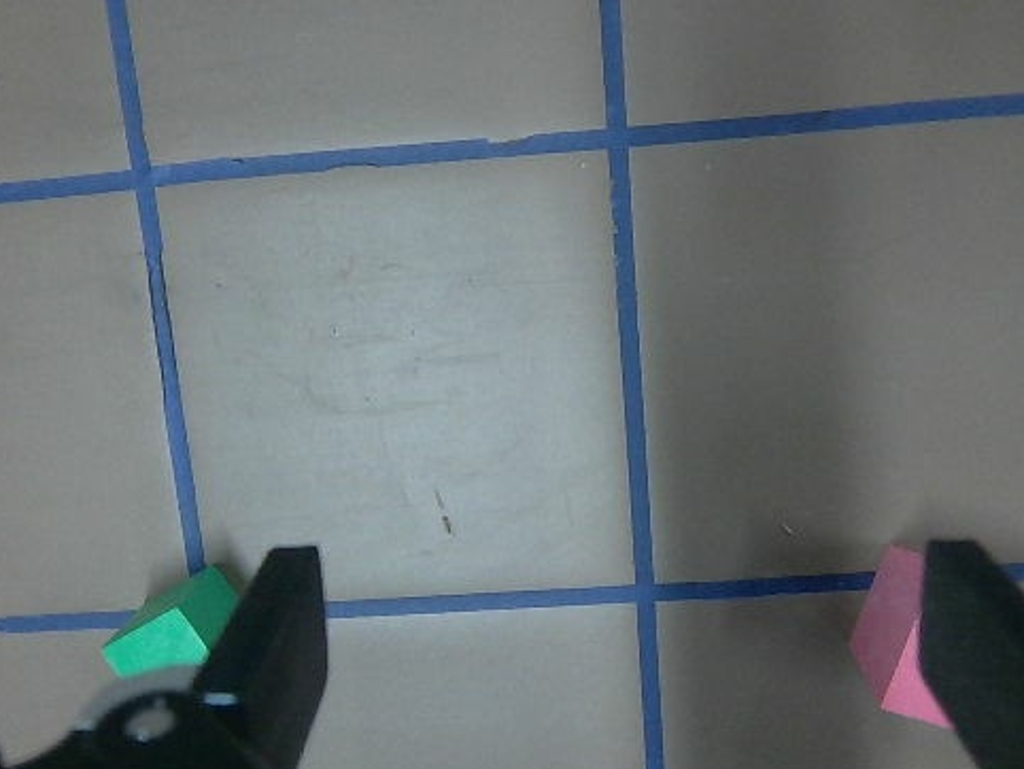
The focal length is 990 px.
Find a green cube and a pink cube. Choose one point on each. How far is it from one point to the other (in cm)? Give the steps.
Green cube: pixel (175, 625), depth ≈ 50.1 cm
Pink cube: pixel (893, 634), depth ≈ 48.3 cm
Gap in the image plane ≈ 35.6 cm
Depth gap = 50.1 - 48.3 = 1.8 cm
Distance = √(gap in the image plane² + depth gap²) = √(35.6² + 1.8²) = 35.6 cm
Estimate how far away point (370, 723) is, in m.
0.552
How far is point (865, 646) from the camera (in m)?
0.510
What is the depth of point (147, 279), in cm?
51.2
